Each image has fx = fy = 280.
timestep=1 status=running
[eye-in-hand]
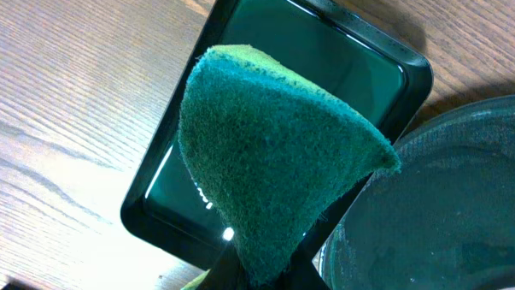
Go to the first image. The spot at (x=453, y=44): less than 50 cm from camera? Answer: yes
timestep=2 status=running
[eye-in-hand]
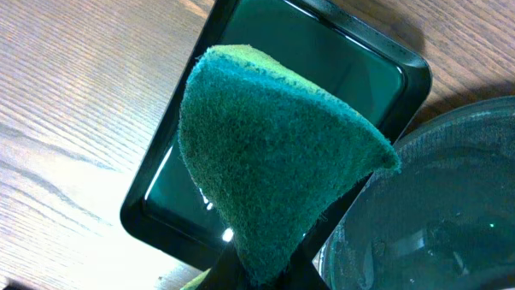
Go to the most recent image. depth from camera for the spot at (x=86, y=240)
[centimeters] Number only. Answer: 32.4
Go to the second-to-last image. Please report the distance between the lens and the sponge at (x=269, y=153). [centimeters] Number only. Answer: 6.4
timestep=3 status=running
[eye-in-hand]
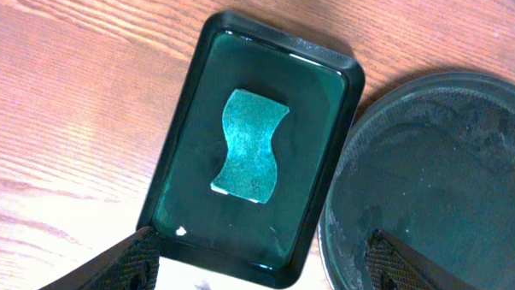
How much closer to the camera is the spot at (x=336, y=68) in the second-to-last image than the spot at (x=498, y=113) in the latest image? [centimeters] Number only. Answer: 9.6
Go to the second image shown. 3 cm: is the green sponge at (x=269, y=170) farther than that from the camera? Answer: yes
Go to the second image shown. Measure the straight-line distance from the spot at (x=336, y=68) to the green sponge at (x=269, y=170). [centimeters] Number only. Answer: 22.2
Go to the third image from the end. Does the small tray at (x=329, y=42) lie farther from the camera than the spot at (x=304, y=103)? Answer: yes
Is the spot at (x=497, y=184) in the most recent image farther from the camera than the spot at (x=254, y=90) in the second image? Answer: yes
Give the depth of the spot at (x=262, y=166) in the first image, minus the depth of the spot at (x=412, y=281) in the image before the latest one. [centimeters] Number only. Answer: -24.3
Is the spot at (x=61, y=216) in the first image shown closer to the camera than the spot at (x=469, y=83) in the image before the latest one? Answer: no
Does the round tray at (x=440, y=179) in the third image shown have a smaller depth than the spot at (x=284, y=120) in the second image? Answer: no
